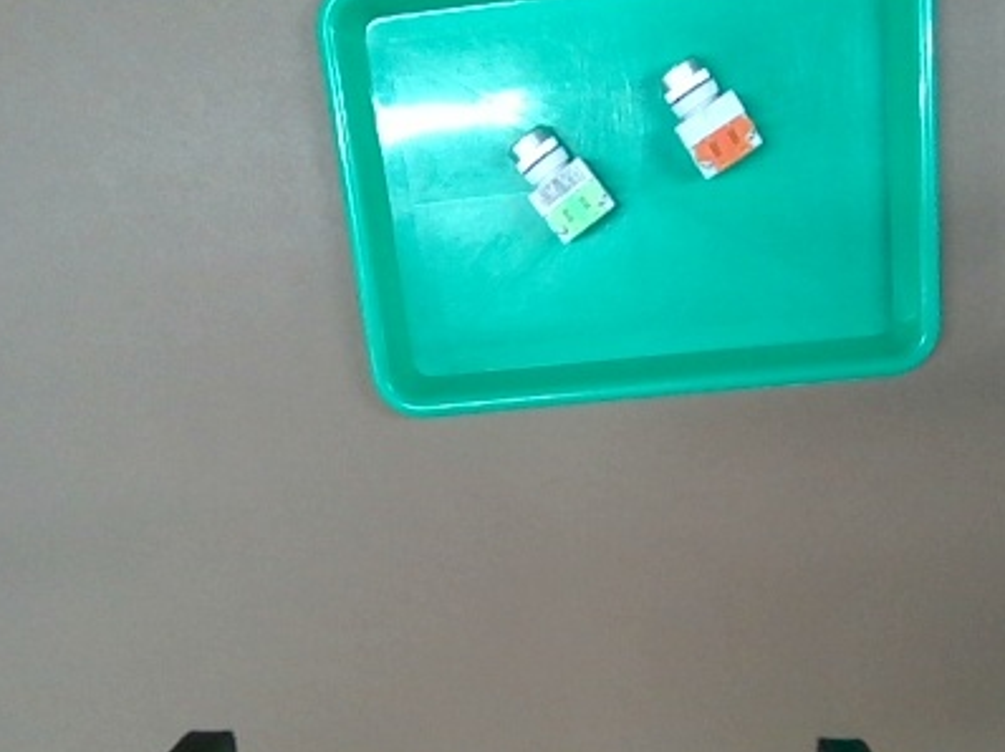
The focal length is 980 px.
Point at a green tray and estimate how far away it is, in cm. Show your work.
Position in the image: (791, 266)
Endpoints: (346, 202), (936, 136)
Apparent size = √((936 - 346)² + (202 - 136)²) = 594 px
Physical size ≈ 33.6 cm
Distance = focal length × physical size / apparent size = 980 × 33.6 / 594 = 55.4 cm
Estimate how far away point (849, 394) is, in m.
0.61
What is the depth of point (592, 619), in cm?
65.2
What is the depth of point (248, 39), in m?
0.56
